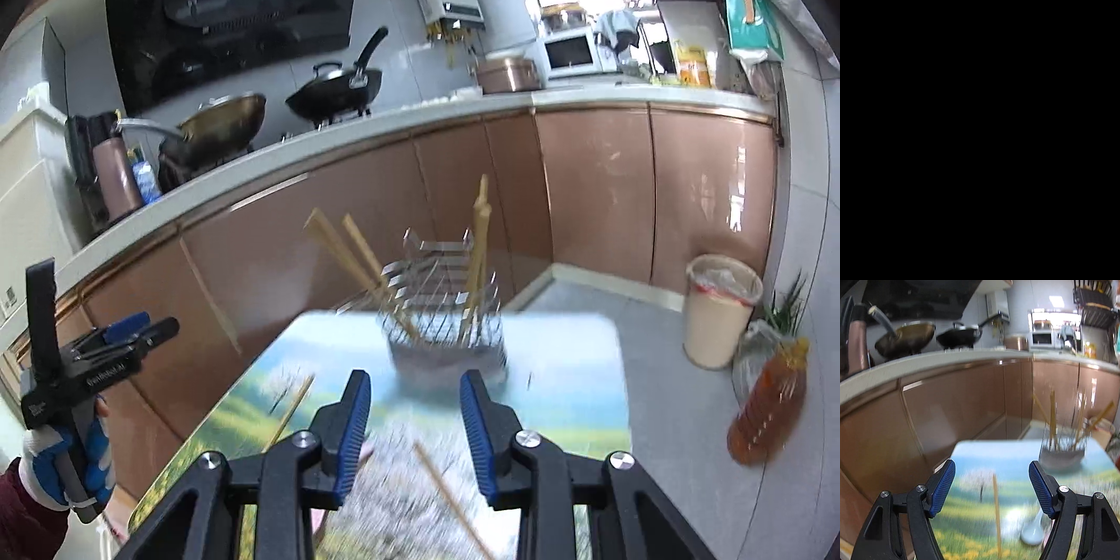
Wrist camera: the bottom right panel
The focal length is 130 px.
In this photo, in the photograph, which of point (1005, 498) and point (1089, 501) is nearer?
point (1089, 501)

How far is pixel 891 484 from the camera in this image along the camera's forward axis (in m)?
0.31

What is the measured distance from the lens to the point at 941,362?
382 millimetres

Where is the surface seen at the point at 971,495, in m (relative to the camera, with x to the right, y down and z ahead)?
(-0.026, 0.193, 0.303)

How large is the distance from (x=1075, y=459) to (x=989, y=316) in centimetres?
166.3

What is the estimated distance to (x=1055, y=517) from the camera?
54mm

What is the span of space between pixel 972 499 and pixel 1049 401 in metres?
1.18

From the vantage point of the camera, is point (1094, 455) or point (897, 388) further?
point (1094, 455)

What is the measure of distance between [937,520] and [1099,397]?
137.4 centimetres

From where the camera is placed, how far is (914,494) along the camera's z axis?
0.07 meters

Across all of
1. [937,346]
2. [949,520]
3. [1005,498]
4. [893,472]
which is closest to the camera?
[949,520]

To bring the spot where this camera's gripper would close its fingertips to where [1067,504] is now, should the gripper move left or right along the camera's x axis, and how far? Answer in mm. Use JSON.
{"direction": "right", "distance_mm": 38}

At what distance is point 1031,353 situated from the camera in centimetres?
103.3

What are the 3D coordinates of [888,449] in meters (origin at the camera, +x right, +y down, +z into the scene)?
(-0.258, 0.077, 0.301)

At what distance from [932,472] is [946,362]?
1.274ft

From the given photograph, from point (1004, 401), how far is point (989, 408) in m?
0.17

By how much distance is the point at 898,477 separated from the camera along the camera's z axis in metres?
0.33

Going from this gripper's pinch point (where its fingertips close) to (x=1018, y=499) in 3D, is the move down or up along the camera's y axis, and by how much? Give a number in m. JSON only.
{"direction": "down", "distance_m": 0.153}

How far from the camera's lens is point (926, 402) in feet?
1.25

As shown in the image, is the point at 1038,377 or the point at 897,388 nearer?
the point at 897,388

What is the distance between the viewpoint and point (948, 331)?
0.66 metres

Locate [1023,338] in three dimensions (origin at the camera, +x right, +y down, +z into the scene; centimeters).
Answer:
(48.8, -98.4, 130.9)

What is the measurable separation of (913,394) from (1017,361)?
74.4 centimetres

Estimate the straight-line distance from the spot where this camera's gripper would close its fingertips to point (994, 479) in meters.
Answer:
0.25

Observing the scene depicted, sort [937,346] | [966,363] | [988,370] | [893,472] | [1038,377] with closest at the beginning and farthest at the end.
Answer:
1. [893,472]
2. [966,363]
3. [988,370]
4. [937,346]
5. [1038,377]

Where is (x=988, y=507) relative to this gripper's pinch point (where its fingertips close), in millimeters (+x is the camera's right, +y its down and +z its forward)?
(4, 166, 139)

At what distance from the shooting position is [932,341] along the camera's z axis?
2.860ft
